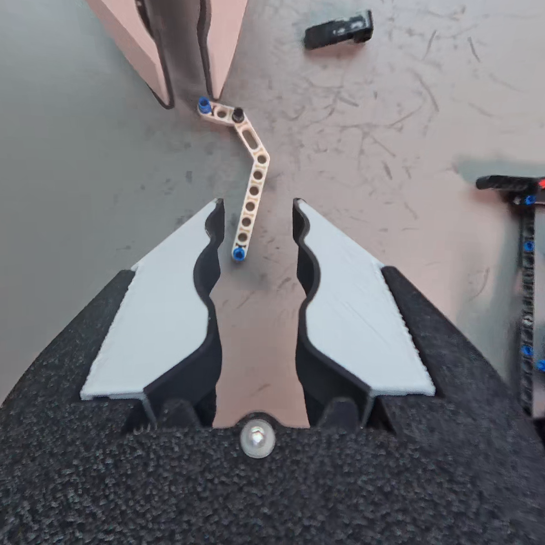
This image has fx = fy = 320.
Comparing the point at (134,328) with the point at (63,302), the object at greater depth is the point at (63,302).
The camera sees the point at (98,113) at a depth of 14.2 centimeters.
As far as I can tell, the point at (412,250) is 17.7 centimeters from the camera.
The point at (167,102) has a depth from the camera of 13.1 centimeters.
The direct distance between the point at (412,250) and the point at (98,113) works out to 17.7 centimeters.
The z-distance from the camera to the point at (494,389) is 6.8 centimeters.
